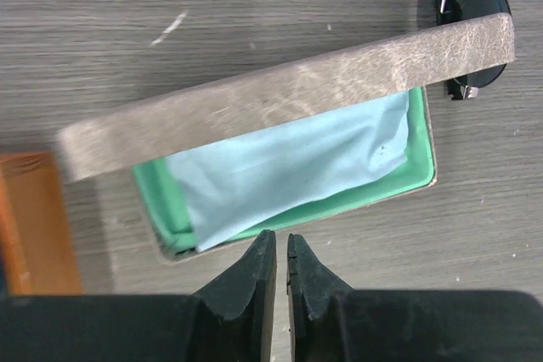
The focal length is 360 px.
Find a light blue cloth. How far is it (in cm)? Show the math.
Pixel: (272, 169)
Edges: (186, 203), (407, 129)
Apparent size = sqrt((407 - 186)^2 + (203 - 129)^2) = 233 px
Real size: about 12.9 cm
Depth = focal length * real size / apparent size = 360 * 12.9 / 233 = 19.9 cm
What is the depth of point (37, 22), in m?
0.167
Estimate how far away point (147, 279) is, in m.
0.204
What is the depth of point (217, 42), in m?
0.183
